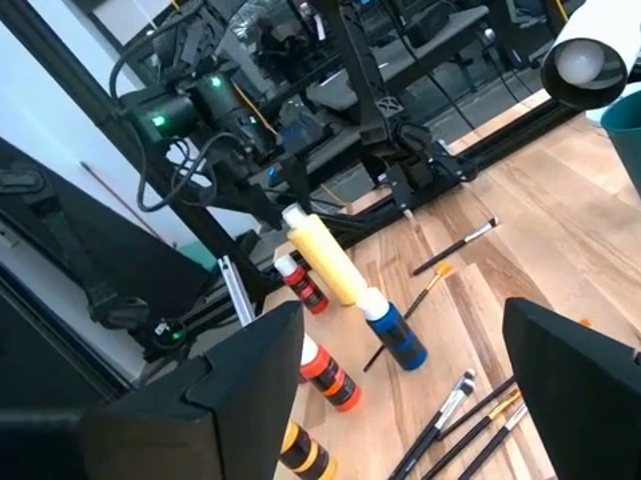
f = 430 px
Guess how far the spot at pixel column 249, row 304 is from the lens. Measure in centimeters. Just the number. 76.6
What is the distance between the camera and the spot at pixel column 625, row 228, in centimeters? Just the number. 42.0
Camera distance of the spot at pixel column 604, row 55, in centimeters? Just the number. 52.6
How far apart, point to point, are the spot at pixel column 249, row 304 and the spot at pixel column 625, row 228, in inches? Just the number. 22.6
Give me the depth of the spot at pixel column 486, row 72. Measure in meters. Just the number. 3.392
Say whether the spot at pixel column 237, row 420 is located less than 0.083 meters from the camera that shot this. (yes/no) Yes
